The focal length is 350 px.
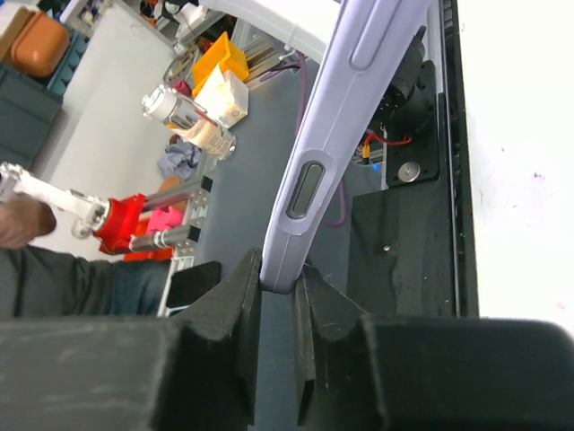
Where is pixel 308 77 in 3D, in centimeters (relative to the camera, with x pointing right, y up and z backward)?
(4.8, 27.5, -71.0)

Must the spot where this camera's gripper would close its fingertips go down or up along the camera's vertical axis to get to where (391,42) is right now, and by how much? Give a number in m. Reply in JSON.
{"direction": "up", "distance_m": 0.049}

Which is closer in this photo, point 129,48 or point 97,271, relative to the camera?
point 97,271

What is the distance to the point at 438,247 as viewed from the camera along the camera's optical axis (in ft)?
1.332

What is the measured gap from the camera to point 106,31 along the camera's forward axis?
238.5 centimetres

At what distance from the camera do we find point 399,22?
0.062 m

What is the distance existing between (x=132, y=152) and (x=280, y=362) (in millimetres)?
2273

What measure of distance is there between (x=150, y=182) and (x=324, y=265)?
2.246 meters

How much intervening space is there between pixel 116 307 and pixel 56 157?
1.485 m

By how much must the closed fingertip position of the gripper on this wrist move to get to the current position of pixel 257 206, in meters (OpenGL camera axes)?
(-0.048, 0.032, -0.508)

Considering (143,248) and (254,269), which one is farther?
(143,248)

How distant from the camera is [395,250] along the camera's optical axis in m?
0.438

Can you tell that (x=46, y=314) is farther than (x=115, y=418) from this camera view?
Yes

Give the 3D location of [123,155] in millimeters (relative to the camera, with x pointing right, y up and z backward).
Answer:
(-1087, 393, -2360)

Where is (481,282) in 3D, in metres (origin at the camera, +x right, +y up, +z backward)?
(0.203, -0.070, -0.363)

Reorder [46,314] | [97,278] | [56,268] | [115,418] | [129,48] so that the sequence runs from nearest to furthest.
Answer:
[115,418] < [46,314] < [56,268] < [97,278] < [129,48]

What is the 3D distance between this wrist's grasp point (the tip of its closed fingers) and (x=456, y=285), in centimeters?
30.2

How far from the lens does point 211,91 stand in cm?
79.9

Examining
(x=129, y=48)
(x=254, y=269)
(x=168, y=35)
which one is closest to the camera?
(x=254, y=269)

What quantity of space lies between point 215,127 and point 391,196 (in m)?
0.462

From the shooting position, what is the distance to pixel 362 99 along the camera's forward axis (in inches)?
2.66

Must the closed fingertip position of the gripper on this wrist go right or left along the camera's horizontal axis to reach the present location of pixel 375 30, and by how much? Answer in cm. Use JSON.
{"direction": "right", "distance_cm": 1.9}

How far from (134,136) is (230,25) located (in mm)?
1510

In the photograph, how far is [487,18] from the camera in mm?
486

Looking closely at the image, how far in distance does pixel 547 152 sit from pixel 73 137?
2395 mm

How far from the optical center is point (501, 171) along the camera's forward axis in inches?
15.47

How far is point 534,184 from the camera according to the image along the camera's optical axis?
14.40 inches
